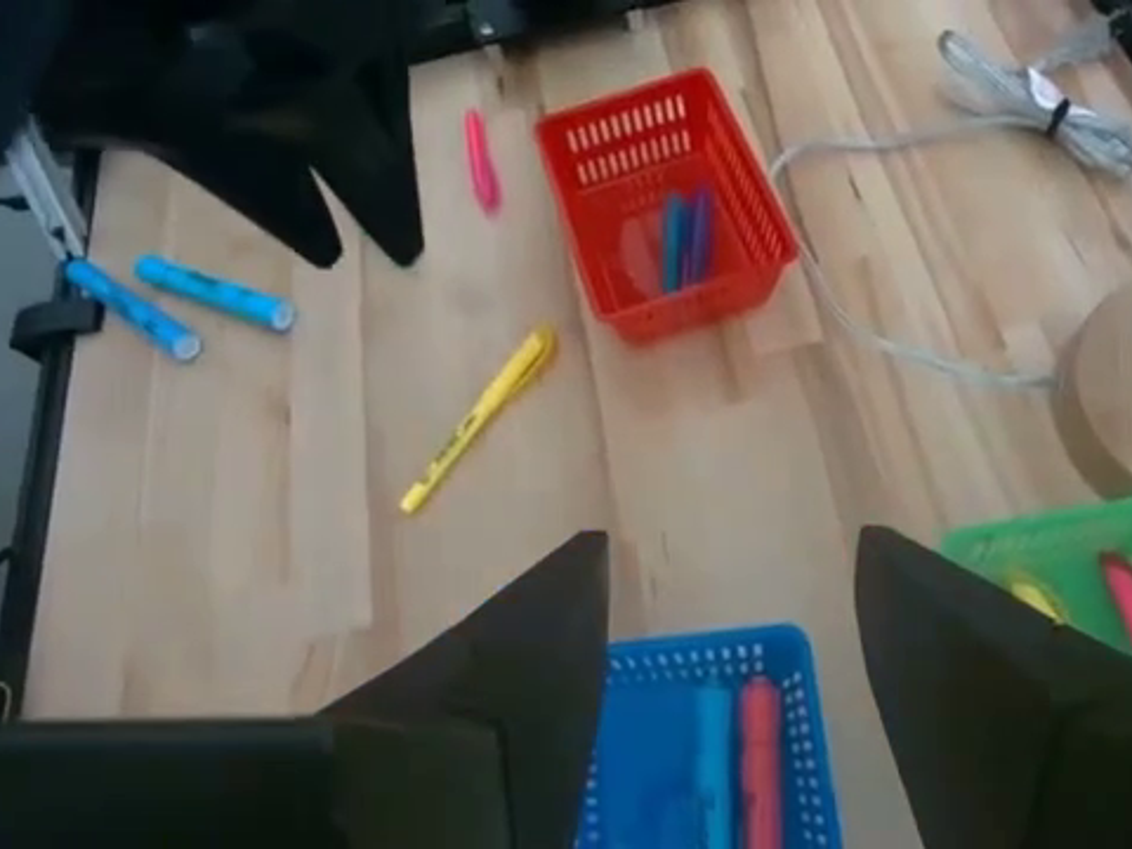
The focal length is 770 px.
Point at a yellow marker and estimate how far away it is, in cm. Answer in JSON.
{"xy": [527, 362], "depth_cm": 44.9}
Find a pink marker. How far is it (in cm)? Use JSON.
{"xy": [479, 166], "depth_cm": 51.8}
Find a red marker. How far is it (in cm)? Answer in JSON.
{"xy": [758, 694], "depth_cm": 35.0}
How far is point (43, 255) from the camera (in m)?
0.545
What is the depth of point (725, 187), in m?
0.478
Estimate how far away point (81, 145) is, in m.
0.202
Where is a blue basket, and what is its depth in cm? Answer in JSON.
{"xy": [637, 814], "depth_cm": 34.9}
